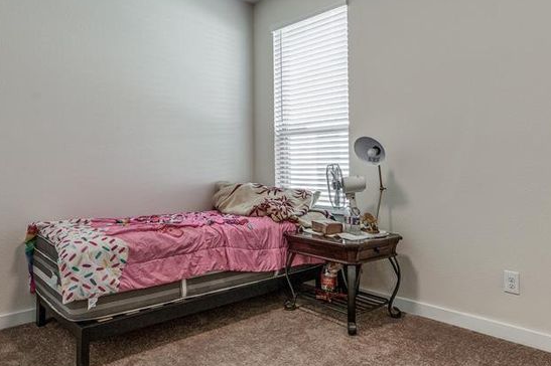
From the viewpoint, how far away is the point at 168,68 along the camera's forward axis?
11.5 feet

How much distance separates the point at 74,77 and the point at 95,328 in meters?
1.79

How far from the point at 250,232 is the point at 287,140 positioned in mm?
1314

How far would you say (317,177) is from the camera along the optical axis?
3.64 m

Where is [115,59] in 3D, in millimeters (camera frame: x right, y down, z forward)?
(-1227, -949, 3197)

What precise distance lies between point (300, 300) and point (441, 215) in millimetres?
1174

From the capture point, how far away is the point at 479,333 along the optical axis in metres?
2.62

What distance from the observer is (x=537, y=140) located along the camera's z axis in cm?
239

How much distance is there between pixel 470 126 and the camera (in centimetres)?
266

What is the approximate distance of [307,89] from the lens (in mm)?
3674

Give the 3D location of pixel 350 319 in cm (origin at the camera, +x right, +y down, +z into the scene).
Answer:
(45, 81, 260)

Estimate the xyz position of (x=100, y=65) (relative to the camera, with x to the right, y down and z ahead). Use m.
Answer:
(-1.31, -0.88, 3.12)

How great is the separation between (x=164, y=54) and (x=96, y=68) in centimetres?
61

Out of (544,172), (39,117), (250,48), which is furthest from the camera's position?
(250,48)

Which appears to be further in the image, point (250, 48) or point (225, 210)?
point (250, 48)

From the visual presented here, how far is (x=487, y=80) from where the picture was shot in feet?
8.44

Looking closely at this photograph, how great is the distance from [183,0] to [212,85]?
2.51 ft

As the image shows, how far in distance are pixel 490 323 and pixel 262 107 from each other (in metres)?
2.59

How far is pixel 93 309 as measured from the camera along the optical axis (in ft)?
6.99

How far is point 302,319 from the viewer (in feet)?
9.30

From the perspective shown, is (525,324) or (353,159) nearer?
(525,324)

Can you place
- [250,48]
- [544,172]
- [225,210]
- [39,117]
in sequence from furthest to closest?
[250,48] → [225,210] → [39,117] → [544,172]
